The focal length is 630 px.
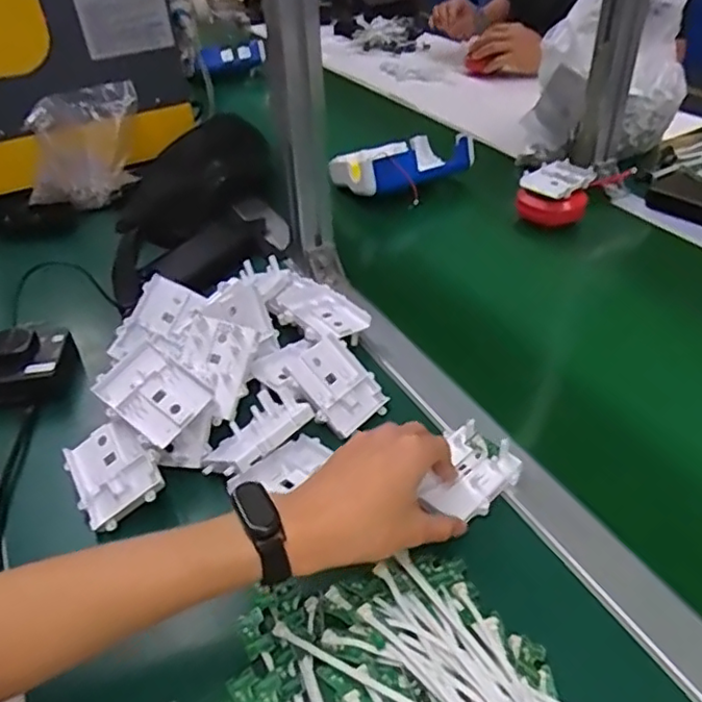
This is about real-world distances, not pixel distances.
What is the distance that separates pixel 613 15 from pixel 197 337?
24.30 inches

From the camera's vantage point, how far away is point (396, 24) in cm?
145.4

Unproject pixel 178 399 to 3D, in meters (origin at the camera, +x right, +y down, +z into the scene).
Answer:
(-0.136, 0.038, 0.497)

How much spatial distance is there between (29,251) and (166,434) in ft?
1.642

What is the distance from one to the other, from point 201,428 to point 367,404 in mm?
143

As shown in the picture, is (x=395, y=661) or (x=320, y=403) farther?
(x=320, y=403)

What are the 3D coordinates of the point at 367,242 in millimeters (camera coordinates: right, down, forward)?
(23, -157, 909)

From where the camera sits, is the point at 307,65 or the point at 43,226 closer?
the point at 307,65

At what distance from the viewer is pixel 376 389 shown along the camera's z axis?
56.1 centimetres

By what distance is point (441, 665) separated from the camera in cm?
37.7

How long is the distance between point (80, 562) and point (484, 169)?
73.2 centimetres

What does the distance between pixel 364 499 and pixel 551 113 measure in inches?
28.13

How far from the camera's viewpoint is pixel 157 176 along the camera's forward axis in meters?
0.888

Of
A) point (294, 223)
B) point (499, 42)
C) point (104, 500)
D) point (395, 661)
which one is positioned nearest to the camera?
point (395, 661)

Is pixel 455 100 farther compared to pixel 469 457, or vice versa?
pixel 455 100

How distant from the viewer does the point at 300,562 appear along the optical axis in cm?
36.4

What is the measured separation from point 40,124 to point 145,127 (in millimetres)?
137

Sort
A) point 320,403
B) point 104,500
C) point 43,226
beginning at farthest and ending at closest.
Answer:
point 43,226
point 320,403
point 104,500

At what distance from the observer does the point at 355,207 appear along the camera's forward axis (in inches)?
35.65

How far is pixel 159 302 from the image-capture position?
60.1 cm

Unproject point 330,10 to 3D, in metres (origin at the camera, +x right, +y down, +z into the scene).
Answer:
(-0.049, -0.823, 1.523)

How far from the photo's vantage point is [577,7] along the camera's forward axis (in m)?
0.858

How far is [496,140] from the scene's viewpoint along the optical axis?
129.8cm
